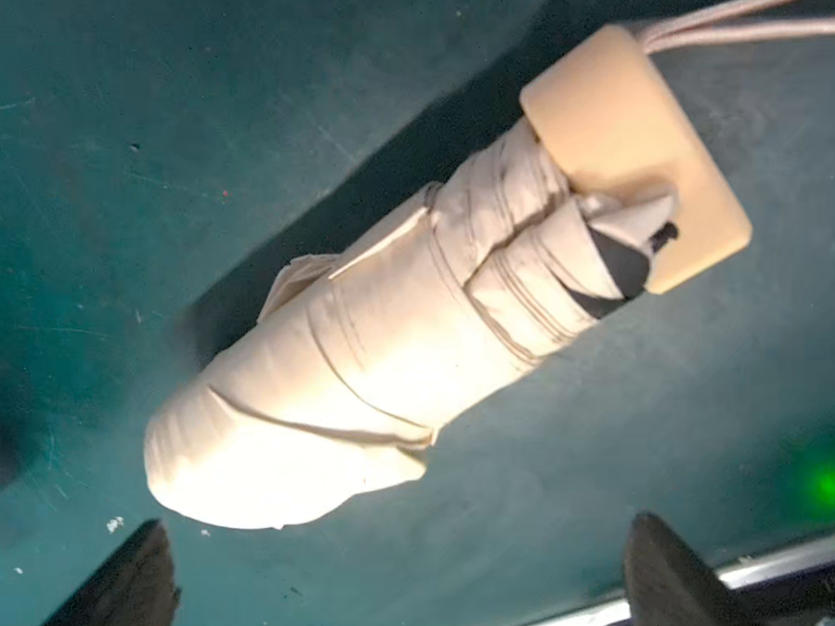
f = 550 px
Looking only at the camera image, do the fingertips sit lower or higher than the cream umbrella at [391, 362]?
Lower.
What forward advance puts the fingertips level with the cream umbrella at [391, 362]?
4.0 cm.
